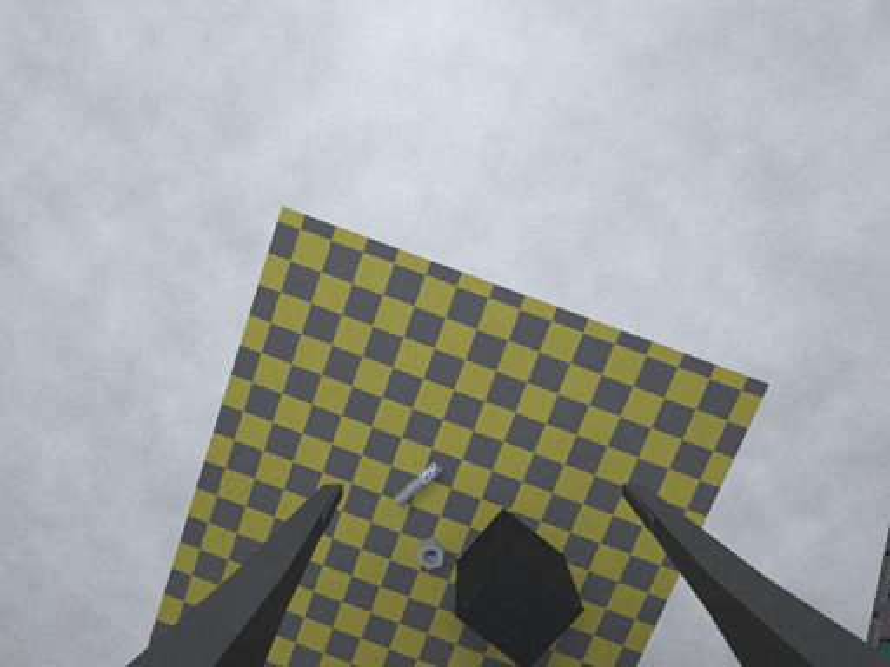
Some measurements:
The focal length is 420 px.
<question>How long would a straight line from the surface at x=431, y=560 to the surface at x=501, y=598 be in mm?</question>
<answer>76 mm</answer>
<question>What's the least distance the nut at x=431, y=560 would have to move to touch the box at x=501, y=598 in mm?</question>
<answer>12 mm</answer>
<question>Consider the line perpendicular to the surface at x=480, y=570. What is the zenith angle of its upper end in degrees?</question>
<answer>90°</answer>
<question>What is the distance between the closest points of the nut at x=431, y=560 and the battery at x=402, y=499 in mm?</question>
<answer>36 mm</answer>
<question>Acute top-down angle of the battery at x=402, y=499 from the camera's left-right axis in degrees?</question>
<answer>43°</answer>
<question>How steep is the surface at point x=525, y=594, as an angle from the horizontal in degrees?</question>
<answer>0°</answer>
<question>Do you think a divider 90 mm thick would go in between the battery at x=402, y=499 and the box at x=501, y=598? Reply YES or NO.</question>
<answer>NO</answer>
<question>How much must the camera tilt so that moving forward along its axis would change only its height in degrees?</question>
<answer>7°</answer>
